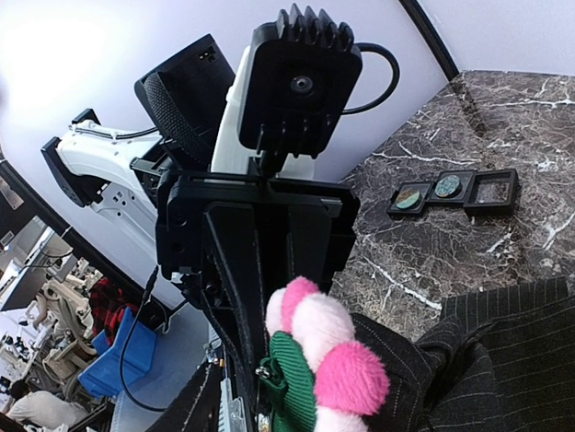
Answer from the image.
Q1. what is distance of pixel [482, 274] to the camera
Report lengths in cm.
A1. 31.1

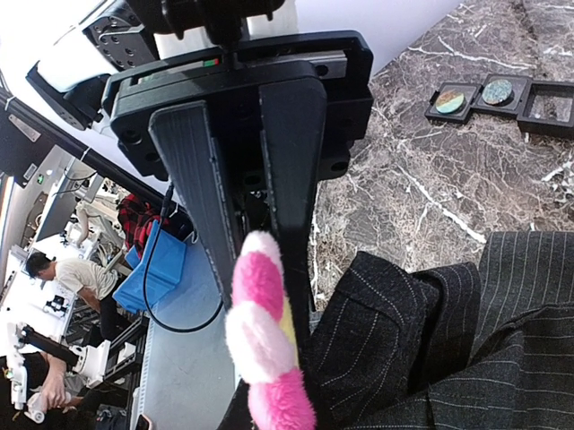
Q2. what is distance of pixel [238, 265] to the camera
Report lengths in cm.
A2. 7.0

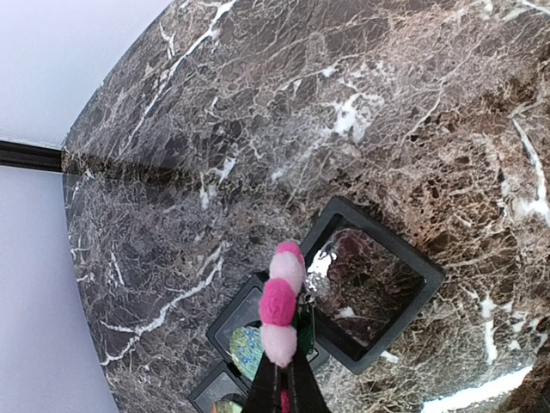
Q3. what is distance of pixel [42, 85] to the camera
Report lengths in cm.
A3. 28.9

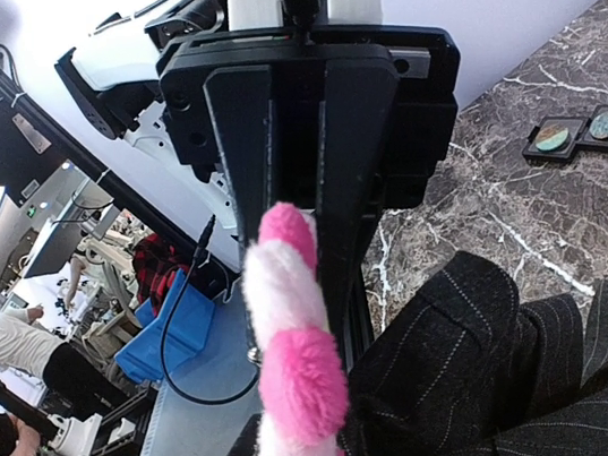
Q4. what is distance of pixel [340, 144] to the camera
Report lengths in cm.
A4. 9.5

